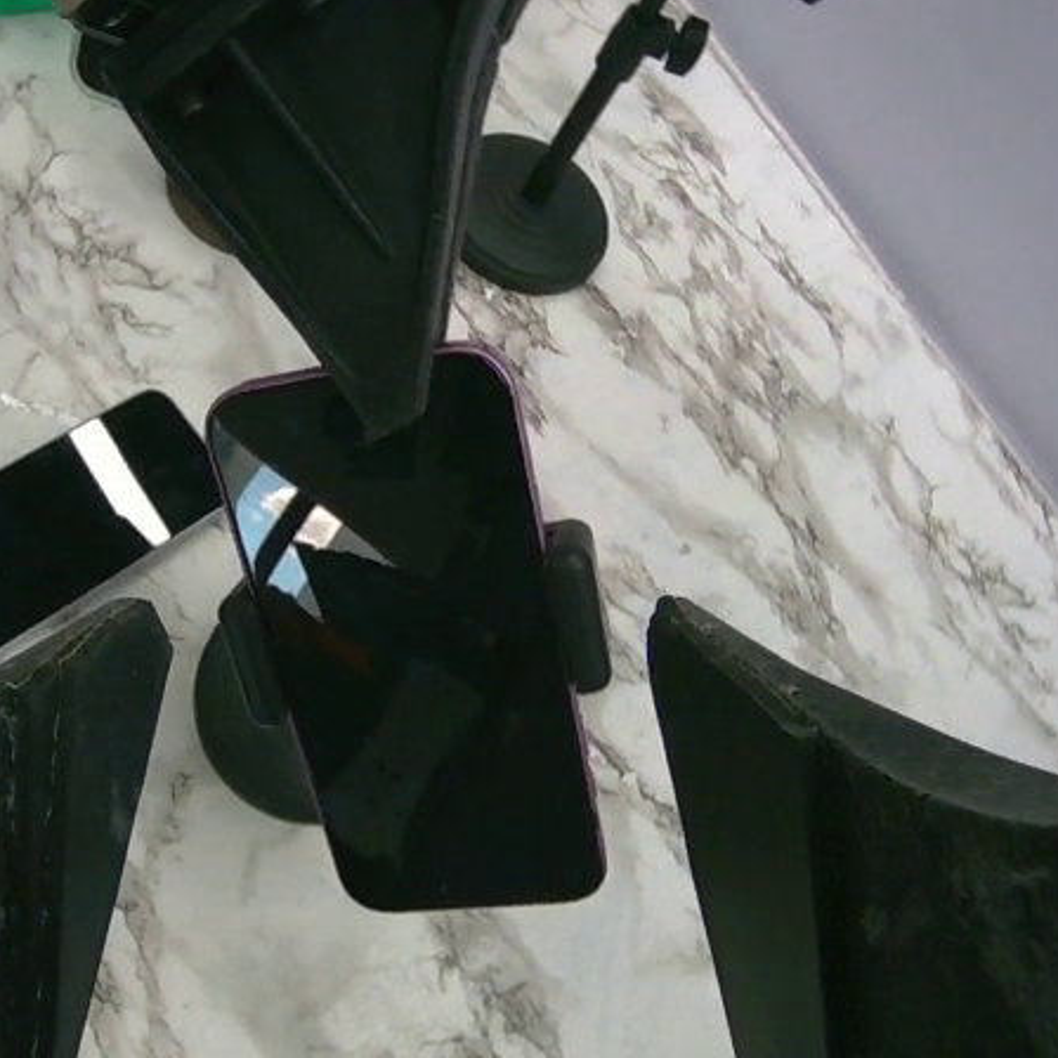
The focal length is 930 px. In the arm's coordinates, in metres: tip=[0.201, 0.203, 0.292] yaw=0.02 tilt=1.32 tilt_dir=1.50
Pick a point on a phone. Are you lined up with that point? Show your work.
Phone: at (395, 549)
Spot straight below the gripper: (299, 720)
Error right in the picture ≈ 0.014 m
Error up in the picture ≈ 0.032 m
Picture right, in the arm's axes = (cos(yaw), sin(yaw)) = (cos(0.02), sin(0.02)) = (1.000, 0.020)
Picture up, in the arm's axes = (-sin(yaw), cos(yaw)) = (-0.020, 1.000)
Move = error right · picture right + error up · picture up = 0.014 · (1.000, 0.020) + 0.032 · (-0.020, 1.000) = (0.013, 0.032) m
Target = tip + move = (0.201, 0.203) + (0.013, 0.032) = (0.214, 0.235) m
Distance to move = √(0.013² + 0.032²) = 0.035 m
Lined up (within 0.02 m)? 0.035 ≥ 0.02, so no
